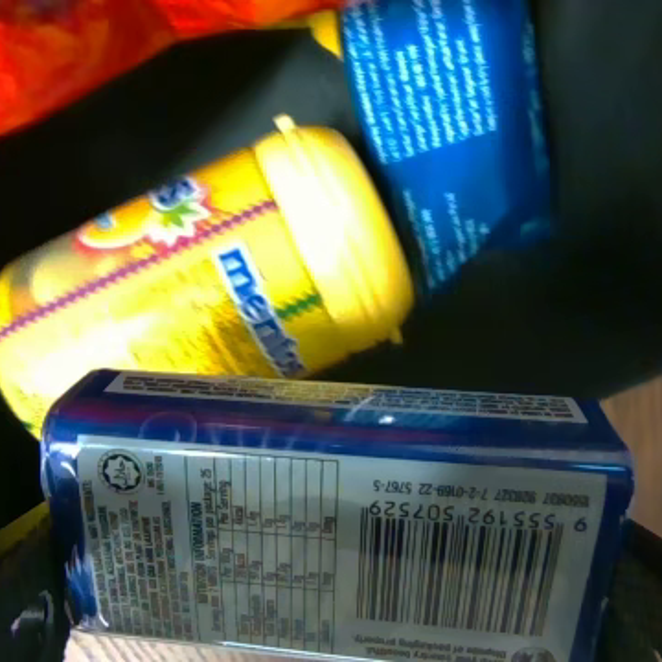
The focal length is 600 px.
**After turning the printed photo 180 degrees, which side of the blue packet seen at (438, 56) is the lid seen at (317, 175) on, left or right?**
right

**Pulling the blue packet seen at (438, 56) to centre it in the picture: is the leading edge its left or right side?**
left

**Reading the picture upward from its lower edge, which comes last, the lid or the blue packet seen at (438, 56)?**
the blue packet

